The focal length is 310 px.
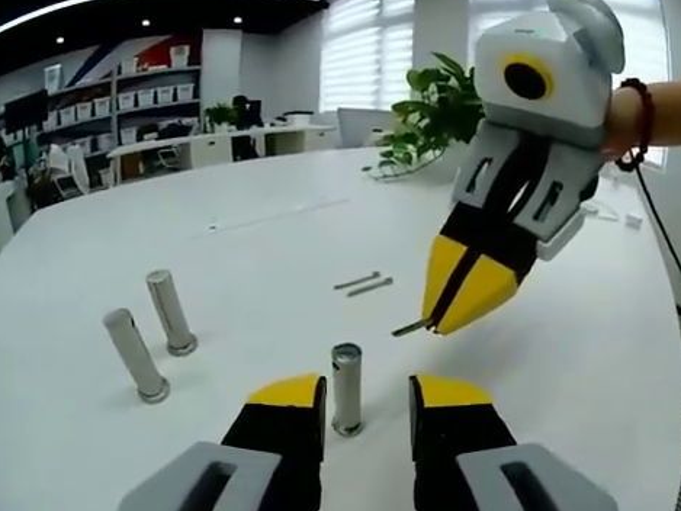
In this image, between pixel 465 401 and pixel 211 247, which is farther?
pixel 211 247

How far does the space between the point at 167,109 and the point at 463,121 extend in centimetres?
510.5

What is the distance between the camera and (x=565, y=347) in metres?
0.201

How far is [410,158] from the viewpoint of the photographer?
0.667 metres

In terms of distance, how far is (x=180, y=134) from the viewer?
3116mm

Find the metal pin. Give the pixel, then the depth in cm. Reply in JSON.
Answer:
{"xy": [346, 391], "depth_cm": 13.9}

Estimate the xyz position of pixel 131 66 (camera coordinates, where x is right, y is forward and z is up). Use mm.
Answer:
(-3533, 3457, 3028)

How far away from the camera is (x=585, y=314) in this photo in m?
0.238

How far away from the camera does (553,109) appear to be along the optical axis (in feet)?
0.360

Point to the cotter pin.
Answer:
[408, 327]

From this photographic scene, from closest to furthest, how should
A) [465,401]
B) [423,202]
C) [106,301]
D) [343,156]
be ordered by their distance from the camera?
[465,401] → [106,301] → [423,202] → [343,156]

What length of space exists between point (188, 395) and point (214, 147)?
9.523ft

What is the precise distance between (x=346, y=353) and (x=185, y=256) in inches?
11.86

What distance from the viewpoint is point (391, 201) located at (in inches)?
22.51

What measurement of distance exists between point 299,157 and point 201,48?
5025mm

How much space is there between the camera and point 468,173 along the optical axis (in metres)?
0.163

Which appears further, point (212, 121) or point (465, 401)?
point (212, 121)

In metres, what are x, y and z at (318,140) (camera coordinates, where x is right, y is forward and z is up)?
(-0.248, 3.183, 1.253)

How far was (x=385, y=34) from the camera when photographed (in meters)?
2.943
